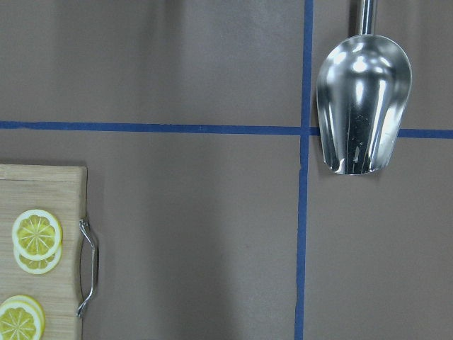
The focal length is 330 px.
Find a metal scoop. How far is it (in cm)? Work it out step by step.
Position in the image: (365, 74)
Edges: (337, 173), (377, 36)
Size in pixels = √((377 - 337)² + (173 - 36)²) = 143 px
Real size ≈ 14.9 cm
Depth = focal length · real size / size in pixels = 330 · 14.9 / 143 = 34.4 cm
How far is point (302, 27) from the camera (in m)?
0.388
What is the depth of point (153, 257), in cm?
39.5
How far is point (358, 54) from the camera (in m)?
0.347
